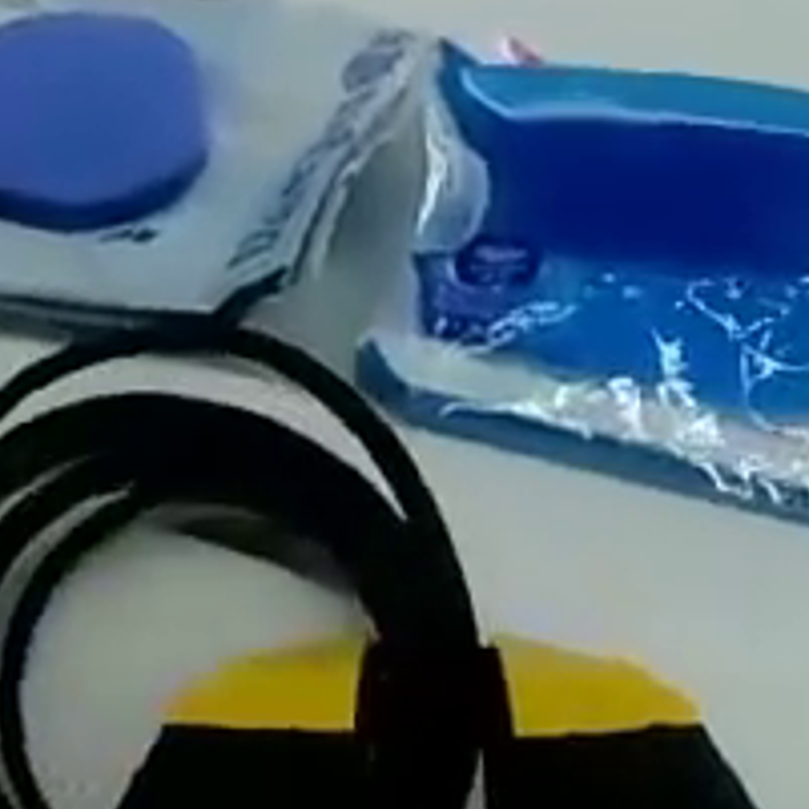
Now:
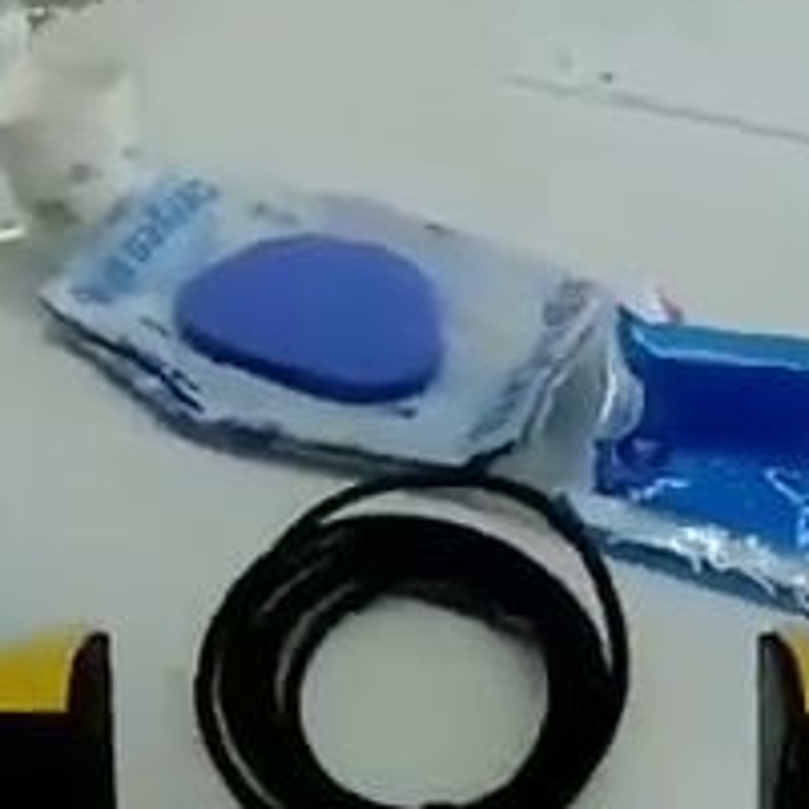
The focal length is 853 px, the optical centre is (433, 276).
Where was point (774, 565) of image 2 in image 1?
[709, 434]
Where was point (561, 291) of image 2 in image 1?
[371, 45]
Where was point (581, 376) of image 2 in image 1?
[390, 157]
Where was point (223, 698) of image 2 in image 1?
out of view
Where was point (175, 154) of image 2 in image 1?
out of view
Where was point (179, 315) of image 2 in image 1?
out of view
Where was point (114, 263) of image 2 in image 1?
out of view
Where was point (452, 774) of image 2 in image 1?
out of view
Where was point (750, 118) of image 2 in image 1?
out of view
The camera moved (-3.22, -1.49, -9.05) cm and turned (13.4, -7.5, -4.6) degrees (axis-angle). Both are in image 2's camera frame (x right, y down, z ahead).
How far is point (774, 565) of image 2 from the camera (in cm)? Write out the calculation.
In image 1: (709, 434)
Lens distortion: too large to triangulate
Depth ≈ 22.6 cm
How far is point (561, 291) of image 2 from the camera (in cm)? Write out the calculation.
In image 1: (371, 45)
Lens distortion: small
With the camera's turn undone = (371, 45) rotated by (-13.4, 7.5, 4.6) degrees = (494, 250)
Shift in x = 494 − 561 = -67 px
Pixels from centre = 494 − 433 = 61 px
Depth = (focal length × move right − pixels from centre × move ahead) / shift = (853 × (-3.22) − 61 × (-9.05)) / (-67) = (-2746.66 − (-552.05)) / (-67) = -2194.61 / (-67) = 32.8 cm
